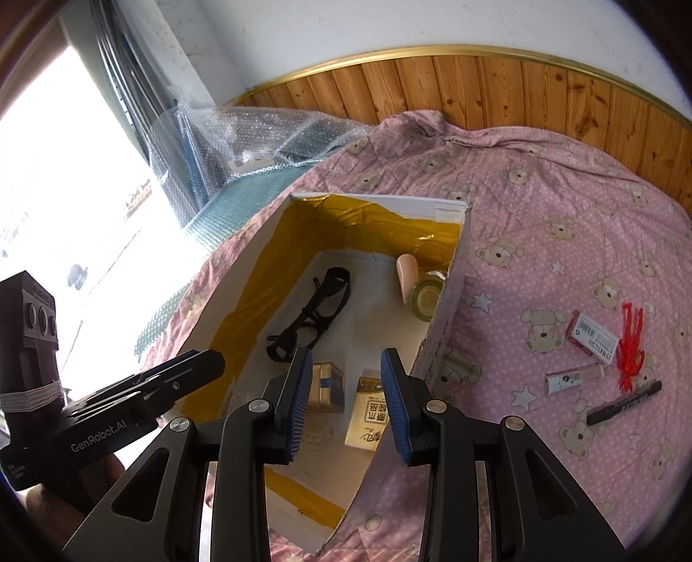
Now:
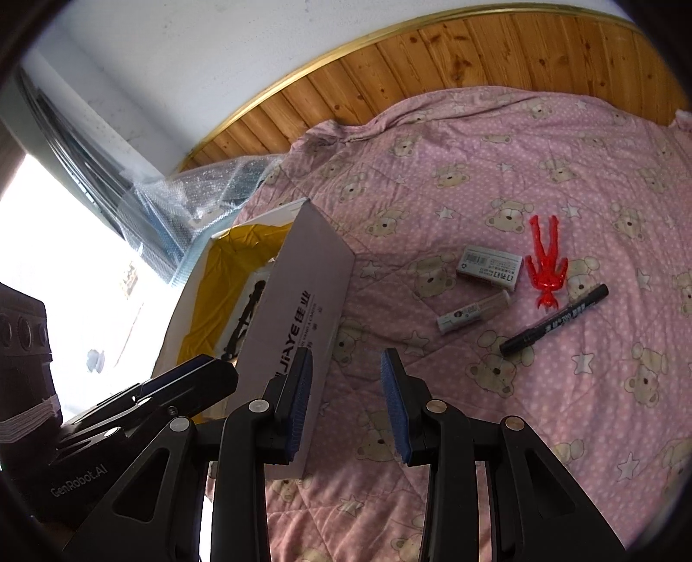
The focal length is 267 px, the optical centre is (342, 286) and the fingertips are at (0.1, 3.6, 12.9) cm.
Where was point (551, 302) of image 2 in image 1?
[628, 386]
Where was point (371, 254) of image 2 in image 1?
[483, 283]
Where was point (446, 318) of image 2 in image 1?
[555, 380]
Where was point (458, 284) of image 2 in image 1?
[565, 347]
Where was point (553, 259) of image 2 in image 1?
[635, 348]
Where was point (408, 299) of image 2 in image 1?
[520, 348]
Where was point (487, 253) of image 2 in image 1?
[595, 326]
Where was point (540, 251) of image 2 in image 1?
[628, 338]
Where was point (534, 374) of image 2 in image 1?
[603, 443]
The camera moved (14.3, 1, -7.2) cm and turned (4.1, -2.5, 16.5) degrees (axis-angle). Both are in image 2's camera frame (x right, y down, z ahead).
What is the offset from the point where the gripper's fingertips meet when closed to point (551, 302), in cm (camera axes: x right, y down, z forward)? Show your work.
Same point in image 1: (628, 386)
Lens distortion: too large to triangulate
Estimated depth ≈ 19.5 cm
Right of the camera ≈ 19.7 cm
Down from the camera ≈ 1.5 cm
Offset = (right, down, depth) − fingertips = (19.7, 1.5, 19.5) − (0.1, 3.6, 12.9) = (19.6, -2.1, 6.6) cm
Is that point where the fingertips would close? no
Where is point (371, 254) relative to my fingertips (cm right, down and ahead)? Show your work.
Same point in image 1: (483, 283)
Lens distortion: too large to triangulate
Estimated depth ≈ 36.4 cm
Right of the camera = (x − centre x) × depth ÷ focal length = (371 − 342) × 36.4 ÷ 267 = 4.0 cm
Down from the camera = (y − centre y) × depth ÷ focal length = (254 − 286) × 36.4 ÷ 267 = -4.4 cm
Offset = (right, down, depth) − fingertips = (4.0, -4.4, 36.4) − (0.1, 3.6, 12.9) = (3.9, -8.0, 23.5) cm
Is that point where the fingertips would close? no
